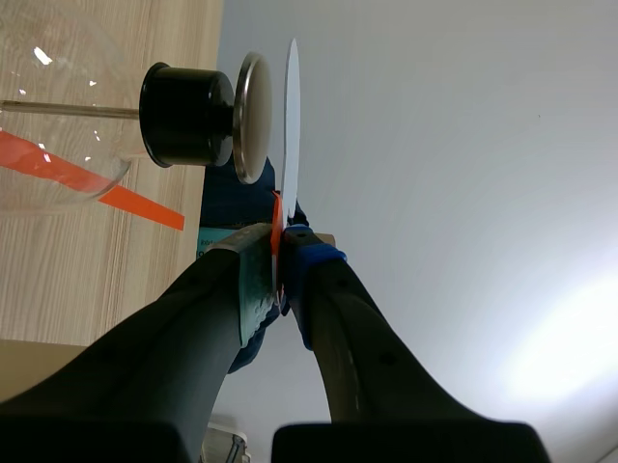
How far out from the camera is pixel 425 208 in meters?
1.119

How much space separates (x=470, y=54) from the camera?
908 millimetres

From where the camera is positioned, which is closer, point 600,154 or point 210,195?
point 210,195

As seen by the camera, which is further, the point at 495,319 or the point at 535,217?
the point at 495,319

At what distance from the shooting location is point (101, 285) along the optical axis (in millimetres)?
314

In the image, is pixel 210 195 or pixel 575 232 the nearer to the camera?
pixel 210 195

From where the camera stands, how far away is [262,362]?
1.639m

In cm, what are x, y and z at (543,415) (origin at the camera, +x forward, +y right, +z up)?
(169.3, 103.6, -84.6)

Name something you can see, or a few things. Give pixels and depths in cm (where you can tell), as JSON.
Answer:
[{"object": "black stopper", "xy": [183, 115], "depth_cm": 13.4}, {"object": "metal top plate", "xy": [252, 118], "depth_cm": 13.7}, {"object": "disc", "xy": [291, 116]}]

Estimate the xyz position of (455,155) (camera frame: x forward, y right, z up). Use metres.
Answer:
(1.033, 0.384, 0.202)

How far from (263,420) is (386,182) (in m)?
1.453

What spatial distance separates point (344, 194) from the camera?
1.116m

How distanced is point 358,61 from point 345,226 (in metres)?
0.475

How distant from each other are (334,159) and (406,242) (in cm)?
35.6

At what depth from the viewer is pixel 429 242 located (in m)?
1.183

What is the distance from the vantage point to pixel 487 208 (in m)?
1.104

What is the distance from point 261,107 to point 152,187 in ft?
0.955

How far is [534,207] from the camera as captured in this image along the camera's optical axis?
109.0cm
